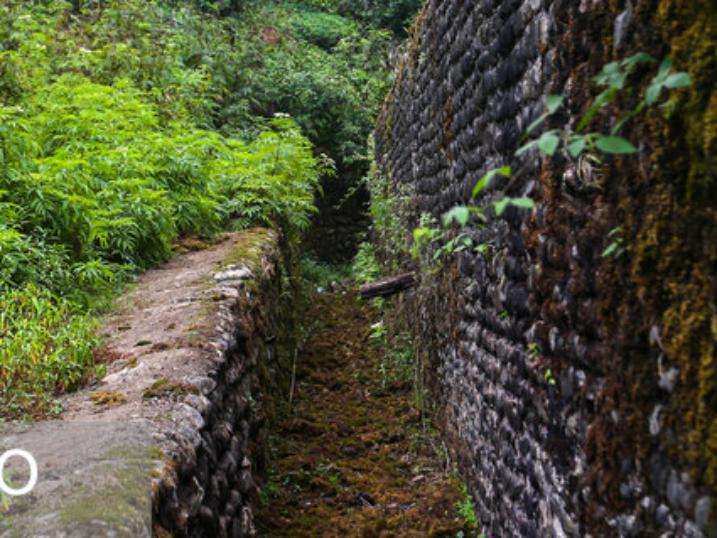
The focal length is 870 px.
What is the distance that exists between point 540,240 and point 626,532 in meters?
1.14

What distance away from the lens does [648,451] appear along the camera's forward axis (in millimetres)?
2221

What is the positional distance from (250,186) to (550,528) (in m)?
5.21

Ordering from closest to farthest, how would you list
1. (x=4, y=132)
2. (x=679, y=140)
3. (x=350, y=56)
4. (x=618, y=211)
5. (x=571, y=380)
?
1. (x=679, y=140)
2. (x=618, y=211)
3. (x=571, y=380)
4. (x=4, y=132)
5. (x=350, y=56)

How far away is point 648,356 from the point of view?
2.17 meters

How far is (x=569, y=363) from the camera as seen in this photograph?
9.58 feet

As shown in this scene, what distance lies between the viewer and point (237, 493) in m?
4.41

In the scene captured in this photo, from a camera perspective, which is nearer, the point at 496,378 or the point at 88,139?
the point at 496,378

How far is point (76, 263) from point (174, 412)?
2.12 metres

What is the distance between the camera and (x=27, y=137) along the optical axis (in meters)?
6.04

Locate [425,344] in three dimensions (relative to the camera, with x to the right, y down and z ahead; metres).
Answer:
(0.48, 0.51, 6.07)

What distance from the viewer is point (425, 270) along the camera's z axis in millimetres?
5936

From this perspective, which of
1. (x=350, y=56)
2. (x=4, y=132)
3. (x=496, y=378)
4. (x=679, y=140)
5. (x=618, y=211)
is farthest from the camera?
(x=350, y=56)

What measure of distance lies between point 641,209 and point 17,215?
4.23 m

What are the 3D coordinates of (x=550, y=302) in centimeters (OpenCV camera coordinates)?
(69, 12, 311)

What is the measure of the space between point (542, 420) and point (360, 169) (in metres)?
10.1

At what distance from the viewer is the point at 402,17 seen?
1592 centimetres

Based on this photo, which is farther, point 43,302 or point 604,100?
point 43,302

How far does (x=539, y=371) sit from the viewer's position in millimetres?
3340

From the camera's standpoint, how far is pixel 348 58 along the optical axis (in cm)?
1419

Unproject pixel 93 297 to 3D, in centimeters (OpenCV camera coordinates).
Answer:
(-154, 15, 524)

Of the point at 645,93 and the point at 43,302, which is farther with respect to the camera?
the point at 43,302

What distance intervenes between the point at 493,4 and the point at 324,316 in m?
5.87
